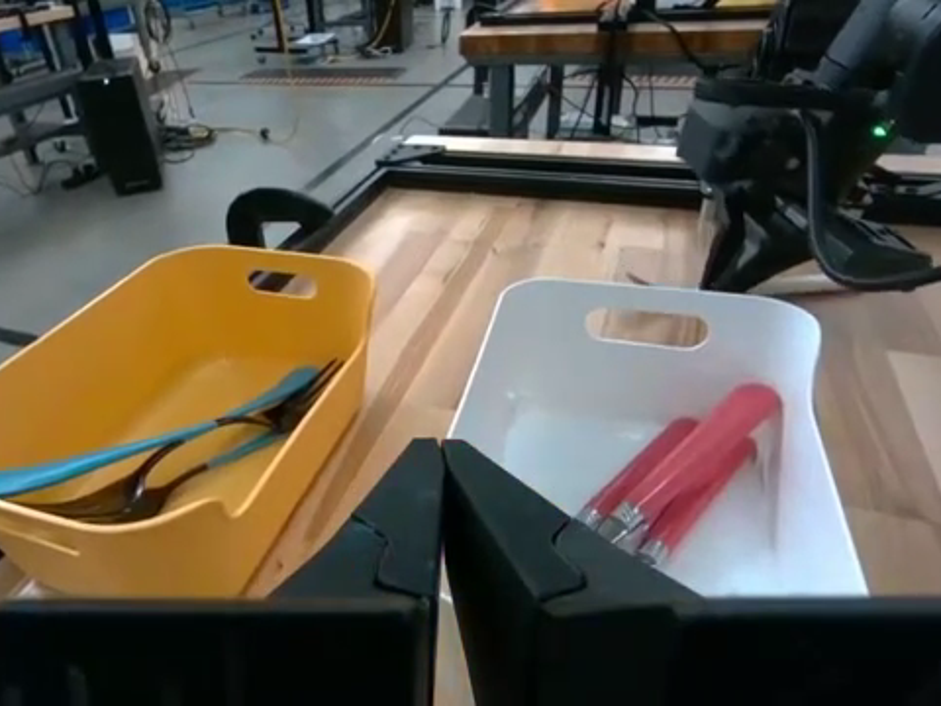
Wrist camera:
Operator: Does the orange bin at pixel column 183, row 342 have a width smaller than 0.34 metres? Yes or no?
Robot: yes
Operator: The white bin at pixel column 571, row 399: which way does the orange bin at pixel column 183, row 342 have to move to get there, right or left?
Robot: right
